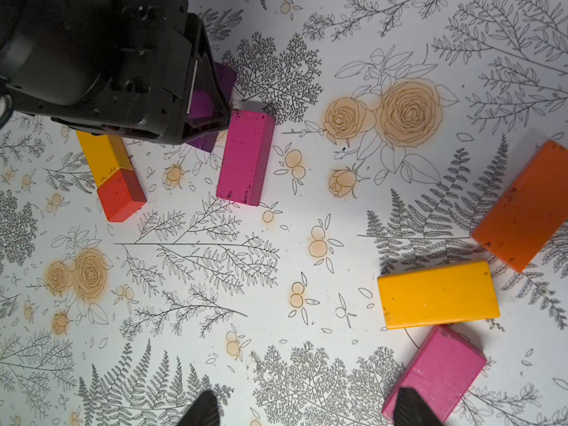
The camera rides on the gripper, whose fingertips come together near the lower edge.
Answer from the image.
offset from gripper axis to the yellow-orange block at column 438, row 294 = Right by 7.4 centimetres and down by 3.1 centimetres.
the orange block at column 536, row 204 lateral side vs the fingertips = Right.
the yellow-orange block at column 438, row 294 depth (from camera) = 18.6 centimetres.
